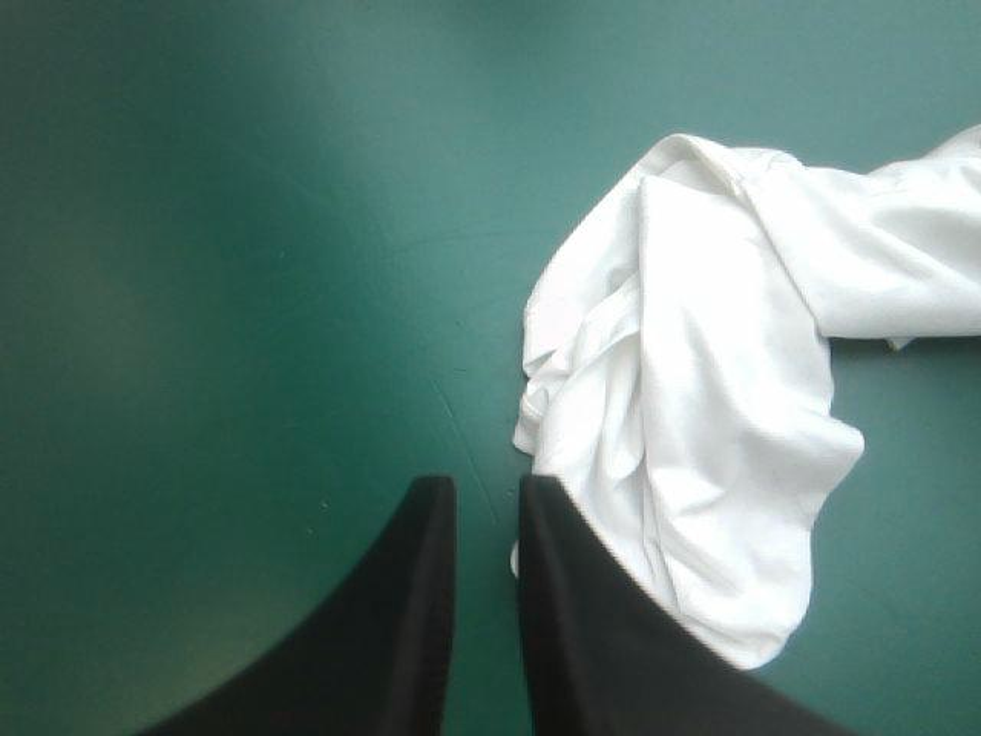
How far do I shift left or right to line up with the cloth @ column 682, row 315? Tell me briefly.
Maybe 88 mm to the right.
How deep is the cloth @ column 682, row 315 relative to the fingertips, in the gripper's pointing direction? Tell me briefly.
Close to 215 mm.
